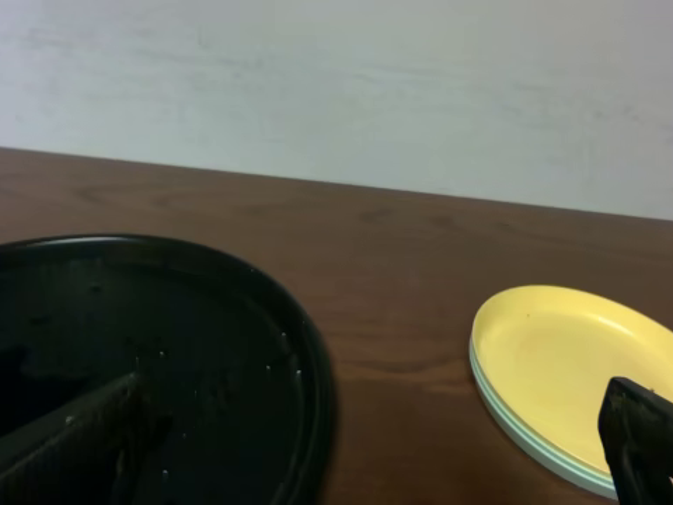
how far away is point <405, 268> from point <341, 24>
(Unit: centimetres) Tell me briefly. About 28.4 centimeters.
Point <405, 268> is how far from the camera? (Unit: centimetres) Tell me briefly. Point <405, 268> sits about 44.9 centimeters away.
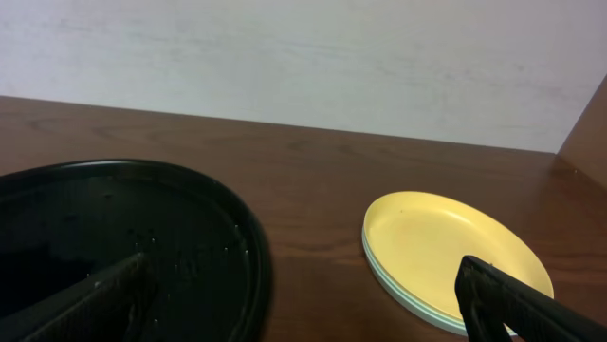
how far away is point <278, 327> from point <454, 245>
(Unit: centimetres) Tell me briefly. About 22.0 centimeters.
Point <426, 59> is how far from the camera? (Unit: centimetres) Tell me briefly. Point <426, 59> sits about 54.6 centimeters away.
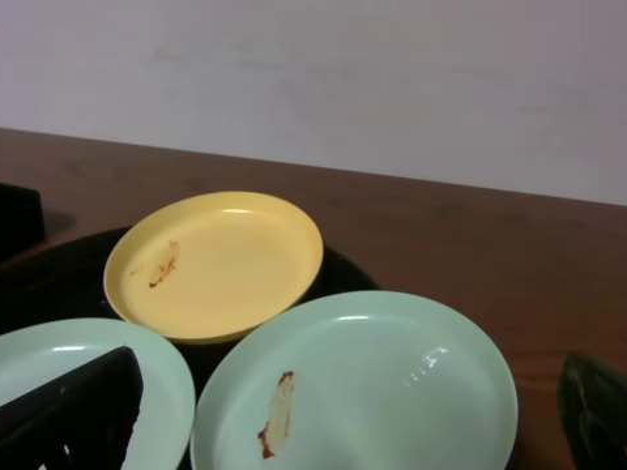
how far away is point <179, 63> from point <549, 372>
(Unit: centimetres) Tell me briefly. About 57.0 centimeters.
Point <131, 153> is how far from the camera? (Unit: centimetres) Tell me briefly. Point <131, 153> sits about 66.3 centimeters away.
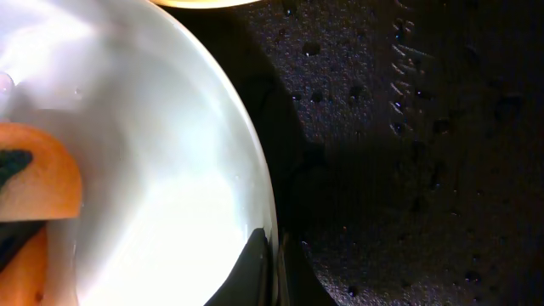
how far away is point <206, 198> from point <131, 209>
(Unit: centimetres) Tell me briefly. About 3.2 centimeters.
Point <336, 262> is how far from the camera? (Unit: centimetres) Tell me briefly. Point <336, 262> sits about 9.8 centimeters away.
